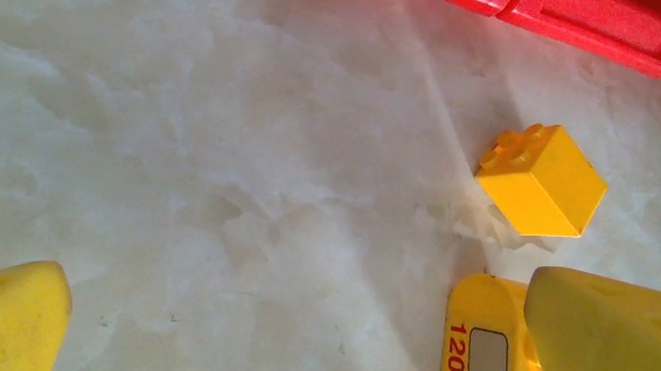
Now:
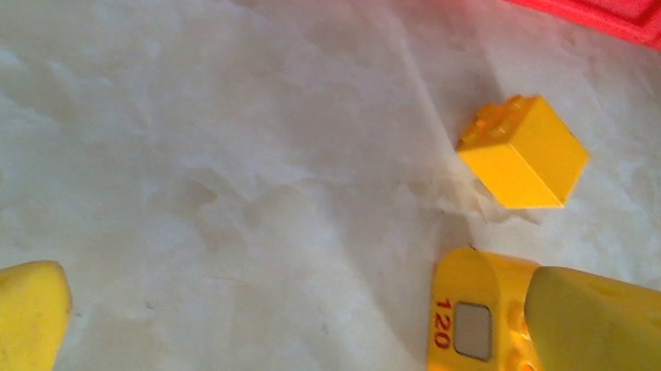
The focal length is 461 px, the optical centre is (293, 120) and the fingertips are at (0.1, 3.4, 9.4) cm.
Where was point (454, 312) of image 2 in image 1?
[469, 337]
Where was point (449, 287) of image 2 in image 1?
[464, 312]
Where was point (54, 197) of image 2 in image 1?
[85, 207]
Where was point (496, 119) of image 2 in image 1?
[516, 147]
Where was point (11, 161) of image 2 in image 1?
[45, 170]
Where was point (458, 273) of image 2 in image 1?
[473, 298]
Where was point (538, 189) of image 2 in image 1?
[555, 218]
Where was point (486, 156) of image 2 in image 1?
[504, 183]
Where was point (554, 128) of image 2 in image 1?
[573, 158]
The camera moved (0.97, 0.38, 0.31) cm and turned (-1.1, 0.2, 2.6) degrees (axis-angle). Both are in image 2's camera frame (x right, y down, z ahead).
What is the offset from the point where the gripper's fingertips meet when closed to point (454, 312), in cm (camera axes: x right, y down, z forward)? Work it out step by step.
In image 1: (469, 337)
Lens distortion: small
Corrected for the turn = (469, 337) rotated by (1.1, -0.2, -2.6) degrees = (475, 318)
Disparity in x = 475 − 454 = 21 px
Pixels from centre = 475 − 293 = 182 px
Depth = (focal length × move right − pixels from centre × move ahead) ÷ disparity = (461 × 0.97 − 182 × 0.31) ÷ 21 = (447.17 − 56.42) ÷ 21 = 390.75 ÷ 21 = 18.6 cm
Right of the camera = (x − centre x) × depth ÷ focal length = (454 − 293) × 18.6 ÷ 461 = 6.5 cm
Down from the camera = (y − centre y) × depth ÷ focal length = (312 − 120) × 18.6 ÷ 461 = 7.7 cm
From the fingertips = (right, down, depth) − fingertips = (6.5, 7.7, 18.6) − (0.1, 3.4, 9.4) = (6.4, 4.3, 9.2) cm
If I closed now, would that point be between the fingertips? no
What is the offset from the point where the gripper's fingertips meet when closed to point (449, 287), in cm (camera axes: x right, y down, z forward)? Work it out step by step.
In image 1: (464, 312)
Lens distortion: small
Corrected for the turn = (464, 312) rotated by (1.1, -0.2, -2.6) degrees = (469, 294)
Disparity in x = 469 − 449 = 20 px
Pixels from centre = 469 − 293 = 176 px
Depth = (focal length × move right − pixels from centre × move ahead) ÷ disparity = (461 × 0.97 − 176 × 0.31) ÷ 20 = (447.17 − 54.56) ÷ 20 = 392.61 ÷ 20 = 19.6 cm
Right of the camera = (x − centre x) × depth ÷ focal length = (449 − 293) × 19.6 ÷ 461 = 6.6 cm
Down from the camera = (y − centre y) × depth ÷ focal length = (287 − 120) × 19.6 ÷ 461 = 7.1 cm
From the fingertips = (right, down, depth) − fingertips = (6.6, 7.1, 19.6) − (0.1, 3.4, 9.4) = (6.5, 3.7, 10.2) cm
If I closed now, would that point be between the fingertips? no
